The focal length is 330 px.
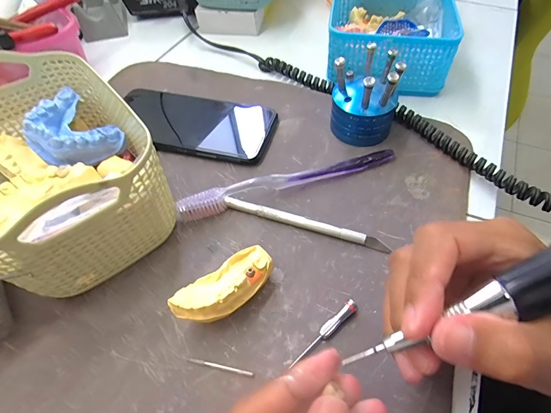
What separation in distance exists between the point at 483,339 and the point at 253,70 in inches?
14.55

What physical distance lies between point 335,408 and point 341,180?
18.7 cm

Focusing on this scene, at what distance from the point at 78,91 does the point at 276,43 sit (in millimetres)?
262

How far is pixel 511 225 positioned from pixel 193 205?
206 mm

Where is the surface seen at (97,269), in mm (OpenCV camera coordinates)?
(-112, 41, 225)

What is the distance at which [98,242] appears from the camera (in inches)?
8.24

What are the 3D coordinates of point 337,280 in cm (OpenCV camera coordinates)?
(4.4, 5.2, 23.2)

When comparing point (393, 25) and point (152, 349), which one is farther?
point (393, 25)

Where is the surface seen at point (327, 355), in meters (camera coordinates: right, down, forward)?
(0.022, 0.064, 0.142)

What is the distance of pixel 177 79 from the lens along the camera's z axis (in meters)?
0.388

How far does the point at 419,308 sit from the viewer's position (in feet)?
0.412

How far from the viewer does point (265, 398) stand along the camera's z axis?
0.137 meters

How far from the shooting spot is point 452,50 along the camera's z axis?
1.003ft

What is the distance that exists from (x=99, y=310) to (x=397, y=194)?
0.233 meters

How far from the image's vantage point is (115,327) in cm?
22.7

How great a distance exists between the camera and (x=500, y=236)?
0.458 ft

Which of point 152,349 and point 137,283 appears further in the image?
point 137,283

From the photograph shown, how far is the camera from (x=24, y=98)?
0.285 metres

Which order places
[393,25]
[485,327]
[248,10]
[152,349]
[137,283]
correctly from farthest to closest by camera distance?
[248,10]
[393,25]
[137,283]
[152,349]
[485,327]

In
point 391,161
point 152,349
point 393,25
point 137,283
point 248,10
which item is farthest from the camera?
point 248,10

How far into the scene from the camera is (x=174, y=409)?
0.196 m

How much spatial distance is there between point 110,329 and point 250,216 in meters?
0.120

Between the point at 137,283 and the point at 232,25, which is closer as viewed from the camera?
the point at 137,283
